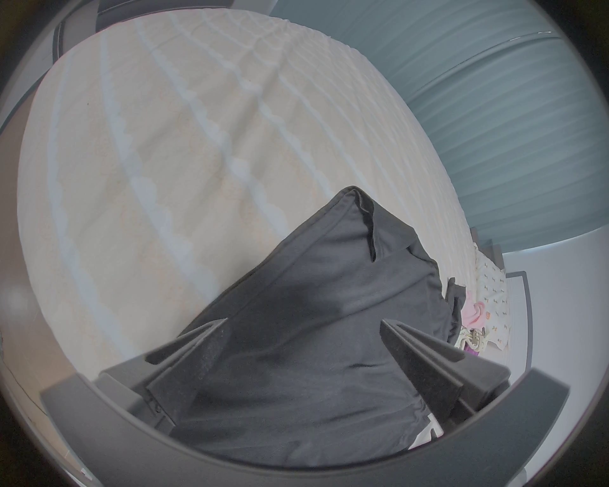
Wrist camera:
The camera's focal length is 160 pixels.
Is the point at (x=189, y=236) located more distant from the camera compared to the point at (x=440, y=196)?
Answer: no
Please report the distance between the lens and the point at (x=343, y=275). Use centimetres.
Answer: 16.4 centimetres
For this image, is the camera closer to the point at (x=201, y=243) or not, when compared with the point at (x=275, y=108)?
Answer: yes
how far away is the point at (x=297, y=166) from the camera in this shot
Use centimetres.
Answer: 16.5 centimetres
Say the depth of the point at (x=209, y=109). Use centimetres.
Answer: 12.1 centimetres
